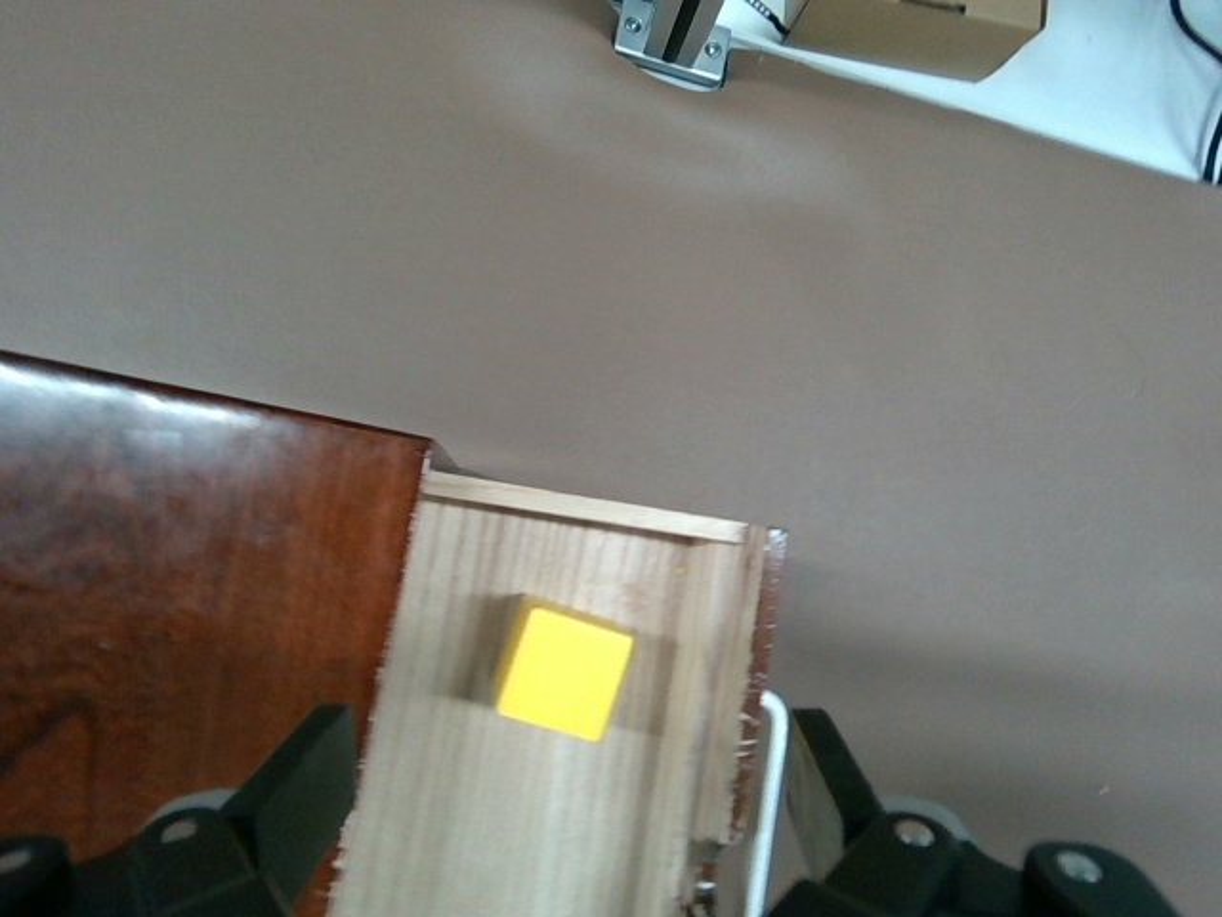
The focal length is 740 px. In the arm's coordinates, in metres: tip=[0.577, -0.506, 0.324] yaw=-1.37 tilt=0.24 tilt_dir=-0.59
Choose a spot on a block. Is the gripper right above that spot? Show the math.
Block: pixel (564, 669)
Where the gripper would land: (531, 639)
Gap right in the image ≈ 0.014 m
Gap up in the image ≈ -0.014 m
Image right, in the arm's axes = (cos(yaw), sin(yaw)) = (cos(-1.37), sin(-1.37)) = (0.199, -0.980)
Image up, in the arm's axes = (-sin(yaw), cos(yaw)) = (0.980, 0.199)
Move = gap right * image right + gap up * image up = 0.014 * (0.199, -0.980) + (-0.014) * (0.980, 0.199) = (-0.011, -0.017) m
Goal = tip + move = (0.577, -0.506) + (-0.011, -0.017) = (0.566, -0.523) m
Length of the move = sqrt((-0.011)^2 + (-0.017)^2) = 0.02025 m
Lined up (within 0.02 m)? 0.02025 >= 0.02, so no
